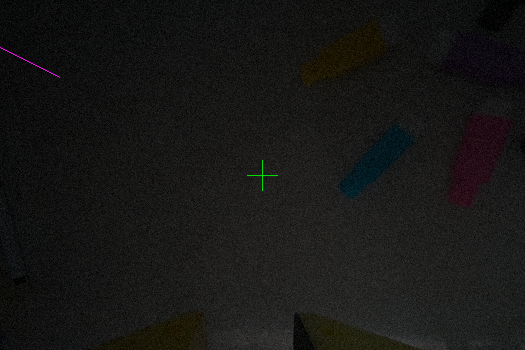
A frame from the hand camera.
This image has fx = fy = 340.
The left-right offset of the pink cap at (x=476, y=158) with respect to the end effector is 8.6 cm right.
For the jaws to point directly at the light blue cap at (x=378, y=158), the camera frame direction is up.
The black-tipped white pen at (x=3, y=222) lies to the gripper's left.
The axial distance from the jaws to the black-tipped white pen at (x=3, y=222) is 14.4 cm.
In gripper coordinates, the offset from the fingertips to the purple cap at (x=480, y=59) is 8.4 cm right, 6.5 cm up and 6.5 cm forward.
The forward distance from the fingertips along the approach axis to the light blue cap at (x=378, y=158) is 6.5 cm.
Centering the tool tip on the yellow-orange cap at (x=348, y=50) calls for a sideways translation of 4.0 cm right.
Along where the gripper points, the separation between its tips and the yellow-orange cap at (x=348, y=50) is 8.3 cm.
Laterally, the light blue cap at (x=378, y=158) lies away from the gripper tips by 5.3 cm right.
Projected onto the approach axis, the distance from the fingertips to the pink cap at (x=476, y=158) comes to 5.4 cm.
